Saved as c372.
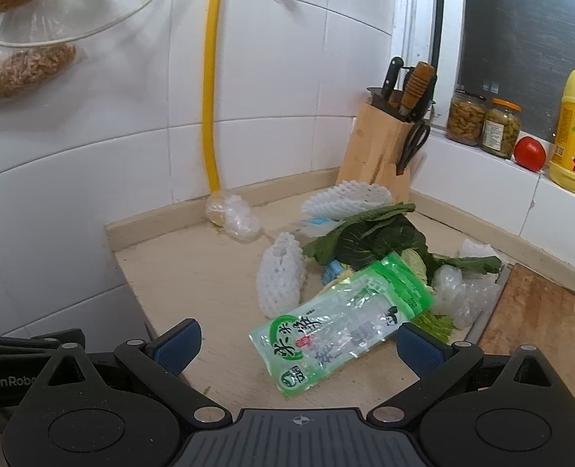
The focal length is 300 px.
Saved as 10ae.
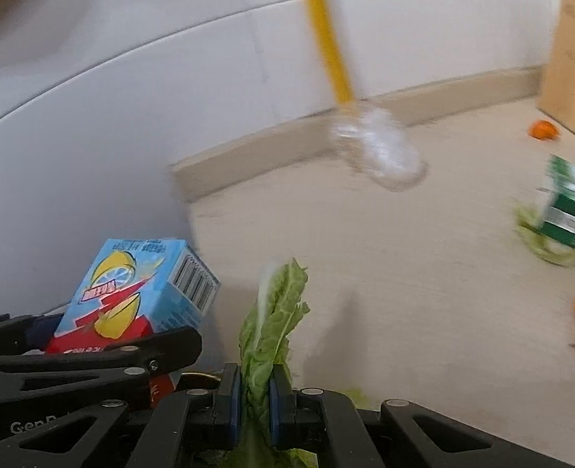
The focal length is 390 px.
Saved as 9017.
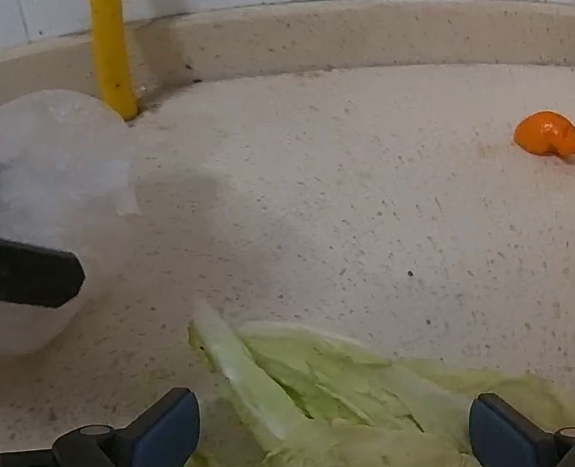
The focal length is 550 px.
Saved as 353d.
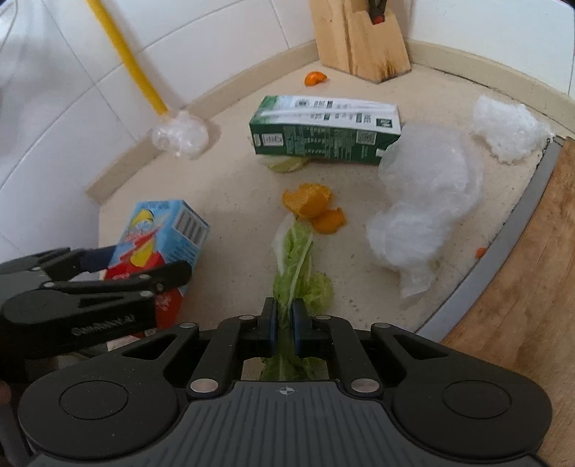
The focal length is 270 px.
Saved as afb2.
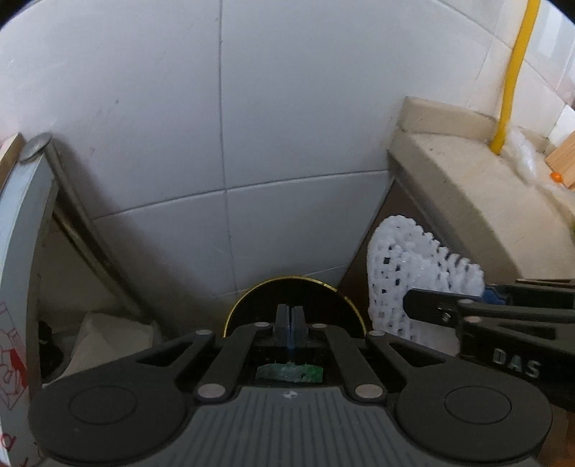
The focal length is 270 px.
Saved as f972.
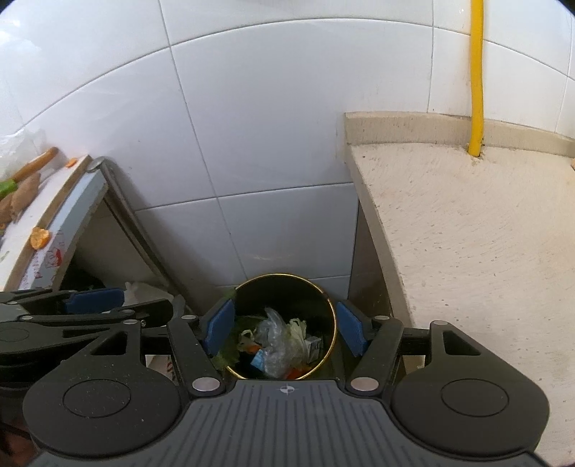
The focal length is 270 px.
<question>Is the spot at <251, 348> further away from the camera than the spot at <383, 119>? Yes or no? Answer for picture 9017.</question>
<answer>no</answer>
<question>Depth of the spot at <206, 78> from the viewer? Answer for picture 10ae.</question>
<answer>roughly 13.9 inches</answer>
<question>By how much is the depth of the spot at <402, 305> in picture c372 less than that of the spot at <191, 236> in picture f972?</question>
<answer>8.5 inches</answer>
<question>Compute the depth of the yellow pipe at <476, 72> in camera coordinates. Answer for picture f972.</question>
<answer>roughly 9.0 inches</answer>
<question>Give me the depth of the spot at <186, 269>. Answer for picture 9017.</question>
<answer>roughly 8.1 inches</answer>
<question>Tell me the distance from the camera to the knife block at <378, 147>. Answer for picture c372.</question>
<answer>roughly 21.0 inches</answer>
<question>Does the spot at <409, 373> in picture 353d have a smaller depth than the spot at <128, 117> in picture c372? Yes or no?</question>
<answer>yes</answer>
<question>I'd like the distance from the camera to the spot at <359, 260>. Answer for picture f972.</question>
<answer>roughly 19.0 inches</answer>
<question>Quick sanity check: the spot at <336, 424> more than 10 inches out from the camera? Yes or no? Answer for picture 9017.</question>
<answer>no</answer>
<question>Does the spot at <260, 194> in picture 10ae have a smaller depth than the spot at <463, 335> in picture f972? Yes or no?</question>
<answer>no</answer>
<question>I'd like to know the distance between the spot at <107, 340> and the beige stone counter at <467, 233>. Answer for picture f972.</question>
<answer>roughly 10.4 inches</answer>
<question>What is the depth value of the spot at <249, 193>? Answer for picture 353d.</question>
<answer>roughly 10.3 inches</answer>
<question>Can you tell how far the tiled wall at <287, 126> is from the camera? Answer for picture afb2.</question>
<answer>roughly 9.7 inches</answer>
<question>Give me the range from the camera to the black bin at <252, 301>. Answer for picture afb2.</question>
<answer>roughly 17.4 inches</answer>
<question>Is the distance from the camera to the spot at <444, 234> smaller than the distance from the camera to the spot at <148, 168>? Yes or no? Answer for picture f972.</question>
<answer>yes</answer>
